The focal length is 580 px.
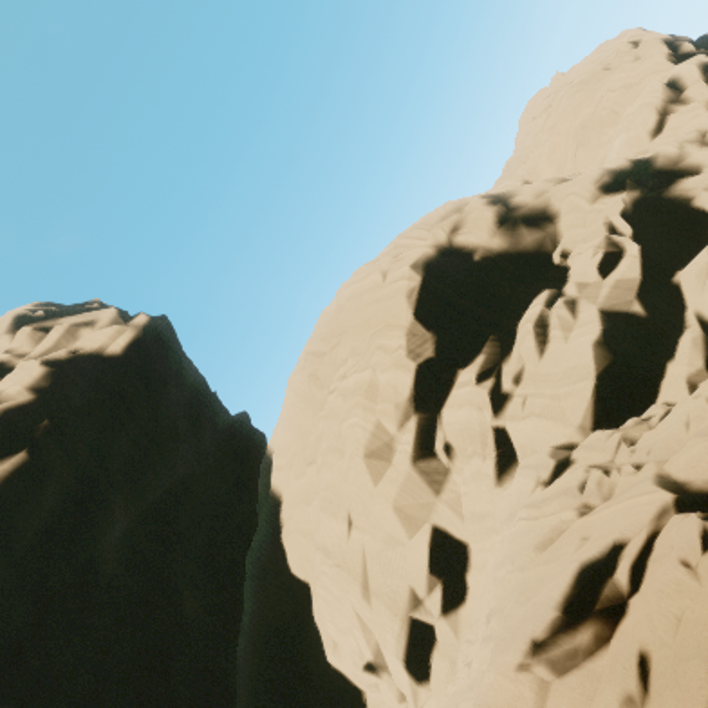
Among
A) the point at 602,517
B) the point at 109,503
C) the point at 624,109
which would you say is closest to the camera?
the point at 602,517

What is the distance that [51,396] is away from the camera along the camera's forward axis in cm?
2842

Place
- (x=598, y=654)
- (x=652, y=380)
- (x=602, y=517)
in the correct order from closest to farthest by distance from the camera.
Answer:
1. (x=598, y=654)
2. (x=602, y=517)
3. (x=652, y=380)

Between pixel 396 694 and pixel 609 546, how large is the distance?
9.71 meters

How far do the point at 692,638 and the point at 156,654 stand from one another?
20118 millimetres

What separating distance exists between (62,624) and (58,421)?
8821 millimetres

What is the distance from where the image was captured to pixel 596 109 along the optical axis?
119ft

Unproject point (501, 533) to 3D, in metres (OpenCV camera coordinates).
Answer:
(3.15, 3.80, 13.74)

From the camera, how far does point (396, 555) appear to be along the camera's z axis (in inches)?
633

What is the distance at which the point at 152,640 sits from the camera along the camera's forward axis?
76.6 feet

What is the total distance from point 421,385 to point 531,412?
3.13m

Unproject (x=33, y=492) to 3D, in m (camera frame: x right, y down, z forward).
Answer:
(-13.23, 5.54, 23.71)

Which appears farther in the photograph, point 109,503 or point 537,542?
point 109,503

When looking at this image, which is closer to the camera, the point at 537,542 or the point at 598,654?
the point at 598,654

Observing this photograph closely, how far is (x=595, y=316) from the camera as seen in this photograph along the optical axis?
1663 centimetres

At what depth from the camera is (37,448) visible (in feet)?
81.3

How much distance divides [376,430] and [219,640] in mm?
12918

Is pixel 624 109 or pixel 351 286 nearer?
pixel 351 286

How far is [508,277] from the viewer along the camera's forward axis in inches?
821

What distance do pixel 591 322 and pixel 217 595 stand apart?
19322 mm

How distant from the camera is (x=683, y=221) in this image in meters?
21.1

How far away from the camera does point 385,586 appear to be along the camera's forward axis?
15780mm

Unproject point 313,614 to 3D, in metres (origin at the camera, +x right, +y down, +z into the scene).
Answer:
(-1.35, 7.79, 19.01)
